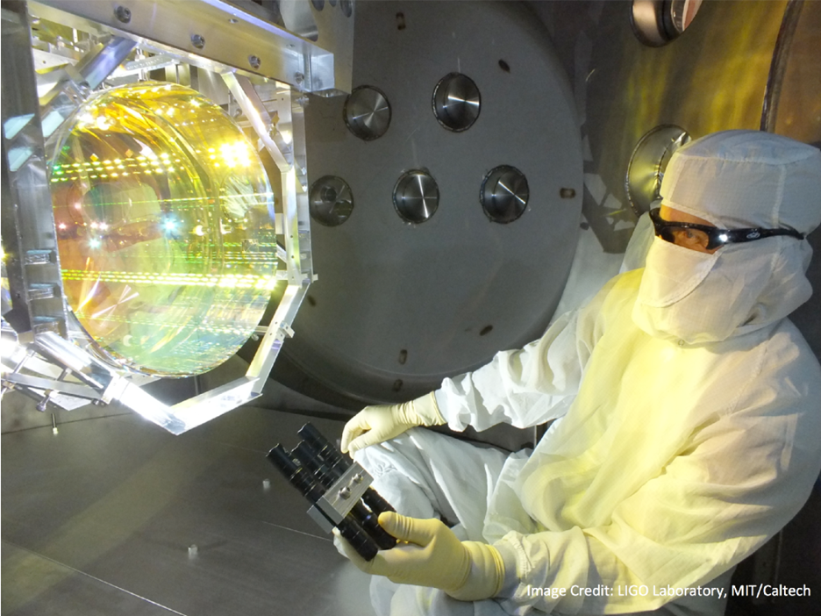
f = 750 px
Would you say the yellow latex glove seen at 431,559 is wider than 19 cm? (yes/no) no
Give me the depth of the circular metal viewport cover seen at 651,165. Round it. about 129 cm
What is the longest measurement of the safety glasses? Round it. about 18 cm
